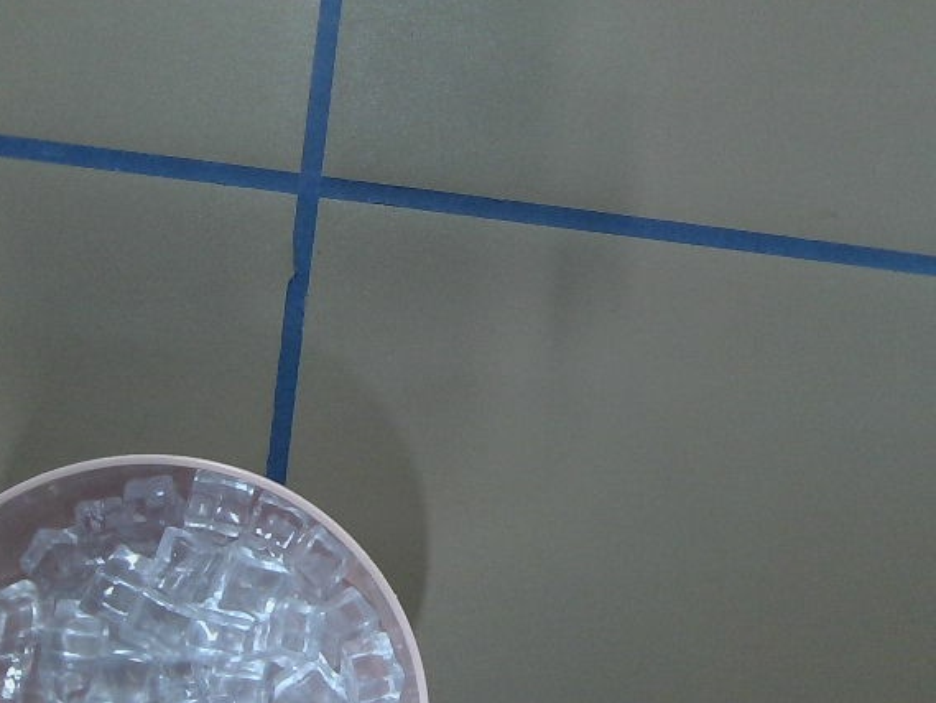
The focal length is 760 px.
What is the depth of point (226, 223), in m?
0.364
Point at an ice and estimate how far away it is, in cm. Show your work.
Location: (5, 611)
Edges: (4, 588), (4, 649)
Apparent size = 649 − 588 = 61 px
Actual size ≈ 2.5 cm
Depth = focal length × actual size / apparent size = 760 × 2.5 / 61 = 31.1 cm
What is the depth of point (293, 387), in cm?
36.8
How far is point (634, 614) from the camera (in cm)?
38.3
